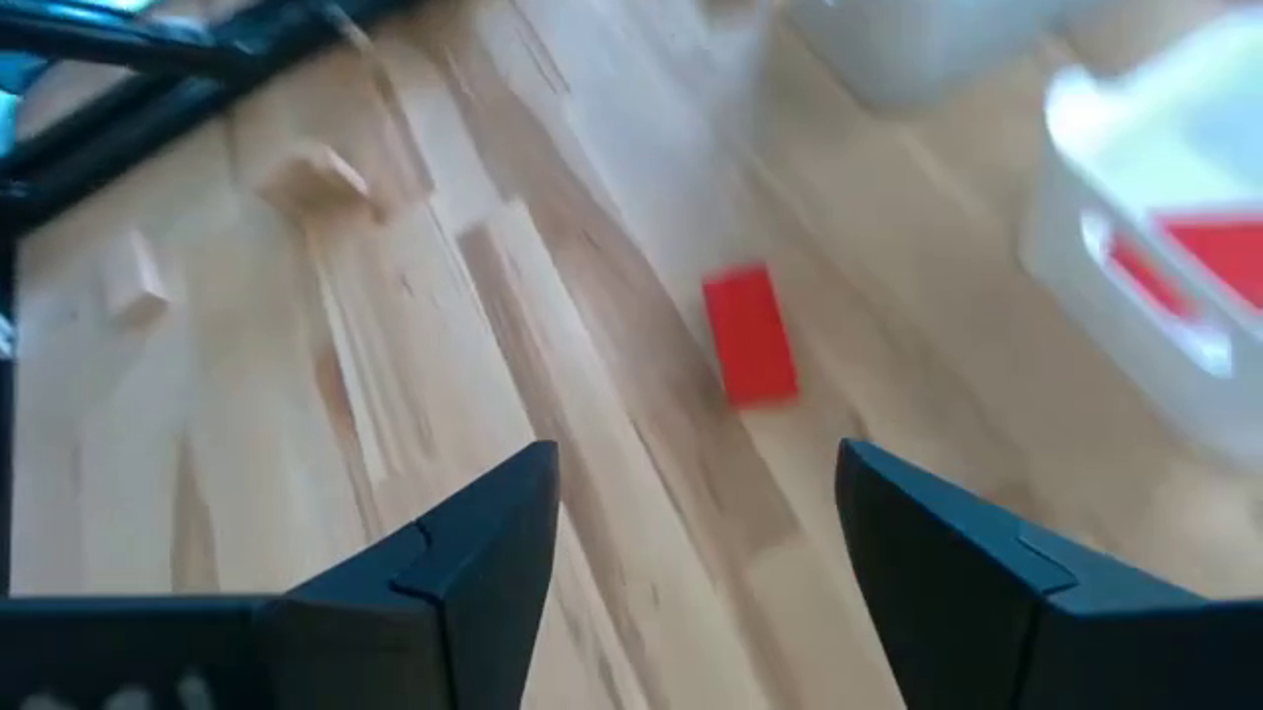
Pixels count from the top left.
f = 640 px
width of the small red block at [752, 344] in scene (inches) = 1.1
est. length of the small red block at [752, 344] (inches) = 2.5
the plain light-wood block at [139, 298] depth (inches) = 15.8
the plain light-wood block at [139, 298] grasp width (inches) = 1.4
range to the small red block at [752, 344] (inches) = 11.0
